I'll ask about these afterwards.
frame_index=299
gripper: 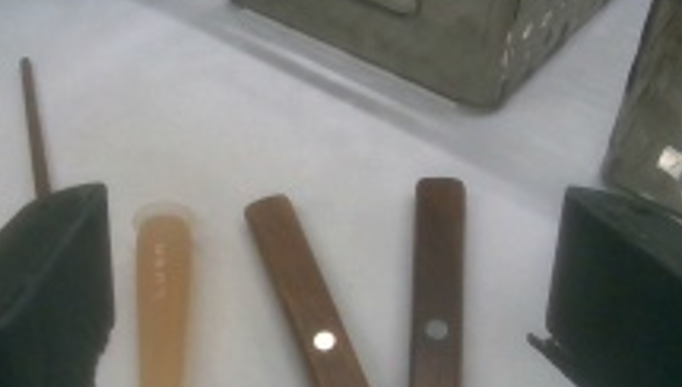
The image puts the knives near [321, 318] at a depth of 0.20m.
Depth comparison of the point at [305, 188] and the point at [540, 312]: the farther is the point at [305, 188].
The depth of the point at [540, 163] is 0.26m.
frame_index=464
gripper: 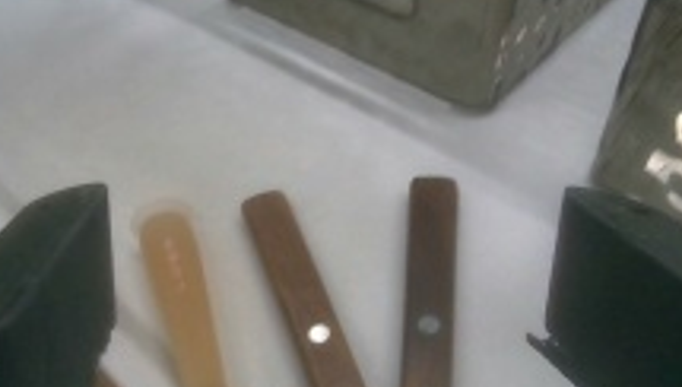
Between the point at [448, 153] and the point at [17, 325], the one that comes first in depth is the point at [17, 325].
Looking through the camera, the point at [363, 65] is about 0.30m away.
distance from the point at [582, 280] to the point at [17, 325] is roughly 0.07m
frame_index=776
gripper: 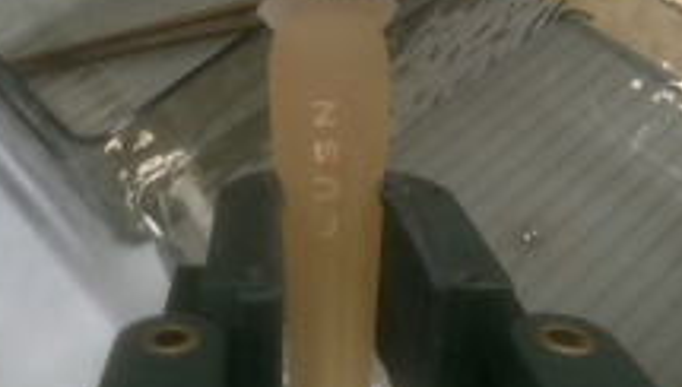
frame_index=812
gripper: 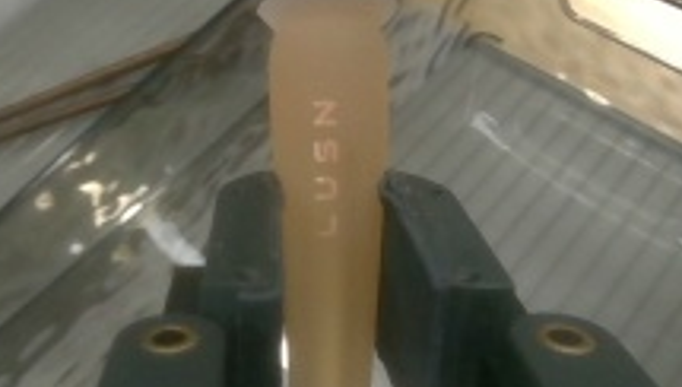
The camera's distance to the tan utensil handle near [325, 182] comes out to 0.09m.
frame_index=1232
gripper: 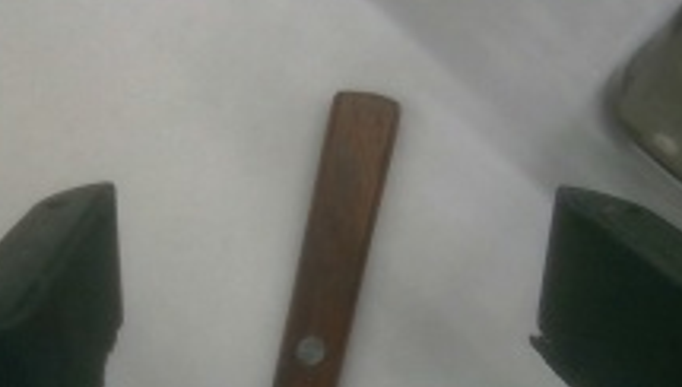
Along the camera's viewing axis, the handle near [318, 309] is 0.16m out.
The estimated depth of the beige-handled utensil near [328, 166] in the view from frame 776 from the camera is 0.09m.
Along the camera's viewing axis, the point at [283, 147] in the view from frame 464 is 0.27m out.
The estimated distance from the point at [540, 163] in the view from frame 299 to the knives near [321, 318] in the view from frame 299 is 0.11m.
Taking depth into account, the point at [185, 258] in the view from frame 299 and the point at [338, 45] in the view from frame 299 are 0.13m apart.
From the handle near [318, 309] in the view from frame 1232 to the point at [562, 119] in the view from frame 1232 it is 0.08m.
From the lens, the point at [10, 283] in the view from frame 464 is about 0.07m away.
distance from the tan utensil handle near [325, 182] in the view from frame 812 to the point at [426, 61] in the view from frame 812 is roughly 0.22m
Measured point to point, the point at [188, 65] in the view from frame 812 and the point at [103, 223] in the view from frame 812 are 0.06m apart.
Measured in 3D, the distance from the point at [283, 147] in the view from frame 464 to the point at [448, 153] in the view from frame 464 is 0.06m.
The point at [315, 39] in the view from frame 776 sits 0.08m from the camera.
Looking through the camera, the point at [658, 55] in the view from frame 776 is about 0.35m away.
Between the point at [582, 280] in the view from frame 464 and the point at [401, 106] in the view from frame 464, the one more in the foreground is the point at [582, 280] in the view from frame 464.
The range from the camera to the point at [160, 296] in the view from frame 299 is 0.21m.
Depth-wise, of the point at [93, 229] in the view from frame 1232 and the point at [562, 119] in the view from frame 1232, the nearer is the point at [93, 229] in the view from frame 1232.
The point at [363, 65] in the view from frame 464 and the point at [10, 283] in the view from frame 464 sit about 0.25m from each other.
